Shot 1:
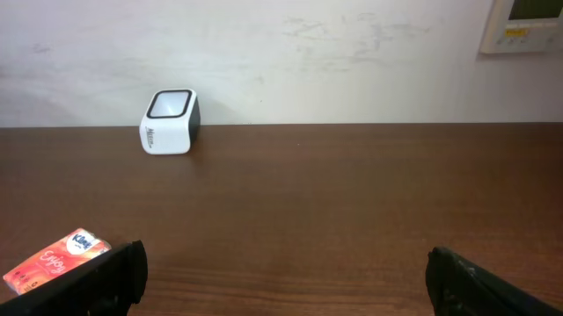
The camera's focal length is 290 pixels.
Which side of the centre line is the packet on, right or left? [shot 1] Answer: left
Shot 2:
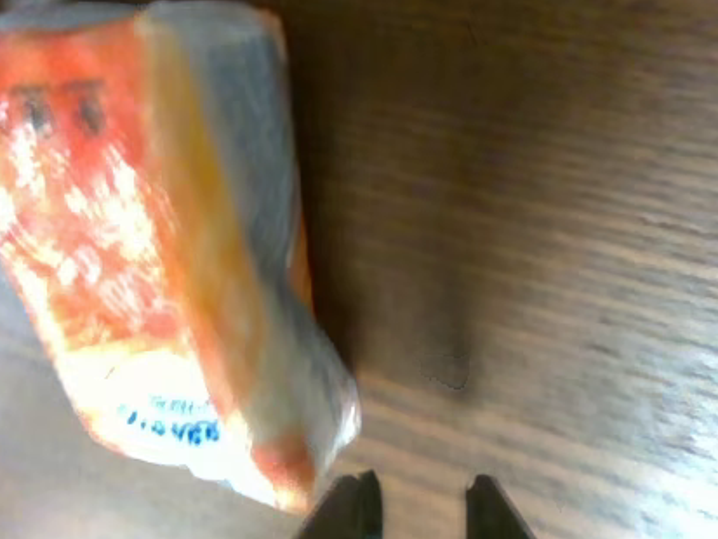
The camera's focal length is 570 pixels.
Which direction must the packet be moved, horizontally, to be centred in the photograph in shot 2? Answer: right
